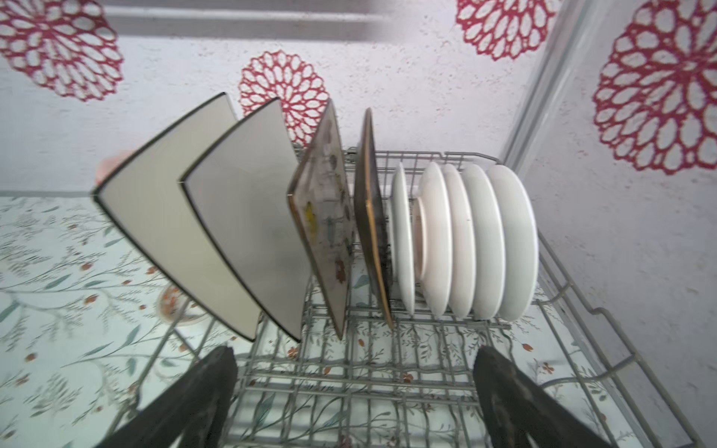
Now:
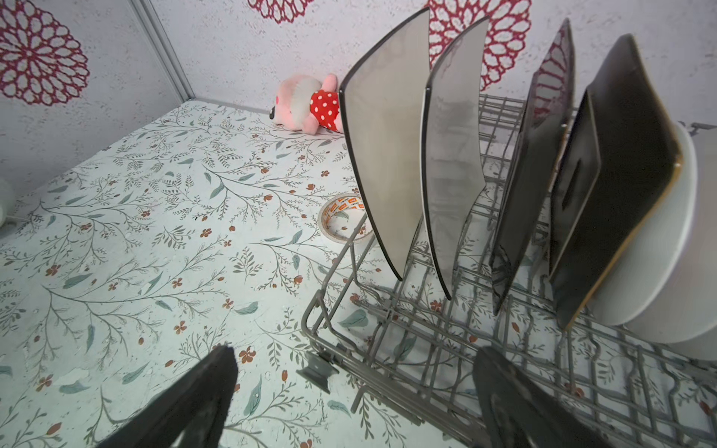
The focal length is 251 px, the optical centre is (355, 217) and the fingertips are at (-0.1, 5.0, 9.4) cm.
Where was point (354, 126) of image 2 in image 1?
[133, 220]
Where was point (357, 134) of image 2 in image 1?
[141, 225]
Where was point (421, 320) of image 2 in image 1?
[279, 374]
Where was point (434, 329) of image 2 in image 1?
[292, 377]
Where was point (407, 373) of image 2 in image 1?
[266, 436]
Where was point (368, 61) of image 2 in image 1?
[141, 154]
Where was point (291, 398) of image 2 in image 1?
out of view
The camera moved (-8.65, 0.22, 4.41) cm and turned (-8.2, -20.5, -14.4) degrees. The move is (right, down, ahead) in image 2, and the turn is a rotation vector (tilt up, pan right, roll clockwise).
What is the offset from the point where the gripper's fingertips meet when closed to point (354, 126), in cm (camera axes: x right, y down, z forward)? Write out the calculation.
Match in image 1: (133, 220)
Lens distortion: small
Corrected for the turn = (133, 220) rotated by (8.2, 20.5, 14.4) degrees = (264, 151)
Shift in x = 264 − 354 = -90 px
Pixels from centre = 264 − 355 = -91 px
Depth = (focal length × move right − pixels from centre × move ahead) / shift = (251 × (-8.65) − (-91) × 4.41) / (-90) = (-2171.15 − (-401.31)) / (-90) = -1769.84 / (-90) = 19.7 cm
Right of the camera ≈ -0.1 cm
Down from the camera ≈ -6.7 cm
From the fingertips = (right, down, depth) − fingertips = (-0.1, -6.7, 19.7) − (-0.1, 5.0, 9.4) = (0.0, -11.7, 10.3) cm
Would closing now pinch that exact spot? no
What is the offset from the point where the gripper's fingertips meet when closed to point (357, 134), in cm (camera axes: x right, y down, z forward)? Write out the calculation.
Match in image 1: (141, 225)
Lens distortion: small
Corrected for the turn = (141, 225) rotated by (8.2, 20.5, 14.4) degrees = (269, 157)
Shift in x = 269 − 357 = -88 px
Pixels from centre = 269 − 355 = -86 px
Depth = (focal length × move right − pixels from centre × move ahead) / shift = (251 × (-8.65) − (-86) × 4.41) / (-88) = (-2171.15 − (-379.26)) / (-88) = -1791.89 / (-88) = 20.4 cm
Right of the camera ≈ 0.2 cm
Down from the camera ≈ -6.3 cm
From the fingertips = (right, down, depth) − fingertips = (0.2, -6.3, 20.4) − (-0.1, 5.0, 9.4) = (0.3, -11.3, 11.0) cm
Would closing now pinch that exact spot? no
